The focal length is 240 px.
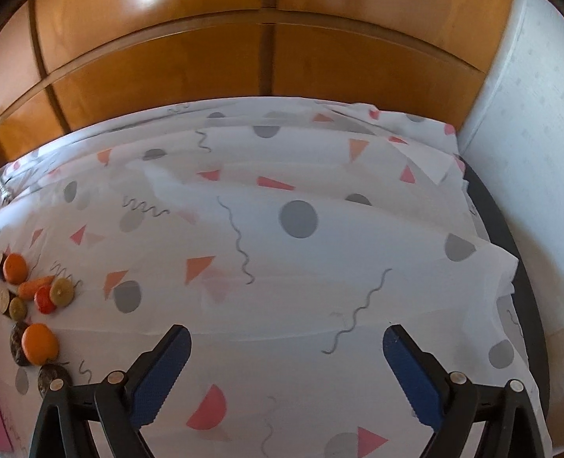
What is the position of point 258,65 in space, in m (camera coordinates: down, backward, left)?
(-0.238, -0.292, 0.035)

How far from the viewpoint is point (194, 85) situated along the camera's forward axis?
30.3cm

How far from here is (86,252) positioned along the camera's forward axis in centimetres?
19.5

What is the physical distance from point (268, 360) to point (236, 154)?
20.6cm

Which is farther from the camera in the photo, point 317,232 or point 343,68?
point 343,68

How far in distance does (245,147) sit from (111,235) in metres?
0.17

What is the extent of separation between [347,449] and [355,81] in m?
0.44

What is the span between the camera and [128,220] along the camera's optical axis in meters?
0.22

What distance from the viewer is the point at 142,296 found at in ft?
0.57

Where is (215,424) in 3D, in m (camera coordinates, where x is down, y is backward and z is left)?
(0.133, -0.121, 0.048)

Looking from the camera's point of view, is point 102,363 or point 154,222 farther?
point 154,222

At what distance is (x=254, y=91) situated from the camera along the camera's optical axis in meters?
0.33

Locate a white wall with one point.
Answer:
(548, 178)

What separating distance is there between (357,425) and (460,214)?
10.65 inches

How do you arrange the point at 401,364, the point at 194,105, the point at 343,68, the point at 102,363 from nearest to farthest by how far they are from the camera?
the point at 401,364
the point at 102,363
the point at 343,68
the point at 194,105

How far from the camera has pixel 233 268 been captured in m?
0.19

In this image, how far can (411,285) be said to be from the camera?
0.17 metres

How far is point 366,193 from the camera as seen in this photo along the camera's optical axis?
25.0 cm
